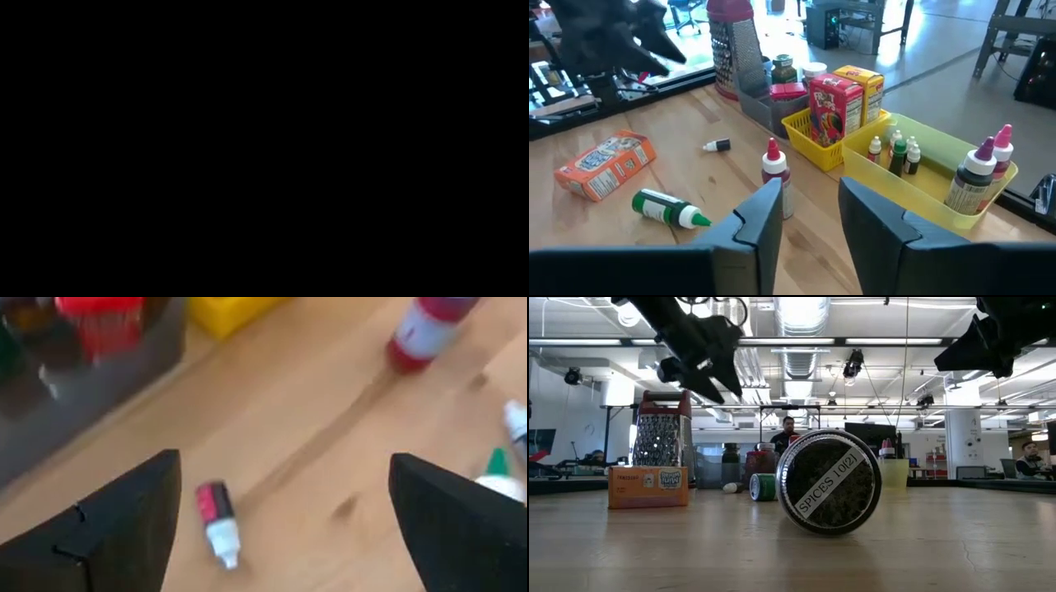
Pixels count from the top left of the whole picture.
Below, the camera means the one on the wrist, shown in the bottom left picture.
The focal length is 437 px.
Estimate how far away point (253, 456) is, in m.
0.28
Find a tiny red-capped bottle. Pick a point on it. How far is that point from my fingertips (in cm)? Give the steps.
Where the fingertips would meet: pixel (287, 469), depth ≈ 11.0 cm
Tiny red-capped bottle: pixel (215, 522), depth ≈ 24.6 cm
Ahead = object depth − fingertip depth = 24.6 − 11.0 = 13.6 cm
Right of the fingertips ≈ -2.8 cm
Down from the fingertips ≈ 5.3 cm
Distance = √(ahead² + right² + down²) = √(13.6² + (-2.8)² + 5.3²) = 14.9 cm
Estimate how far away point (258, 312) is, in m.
0.33
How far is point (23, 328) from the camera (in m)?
0.30
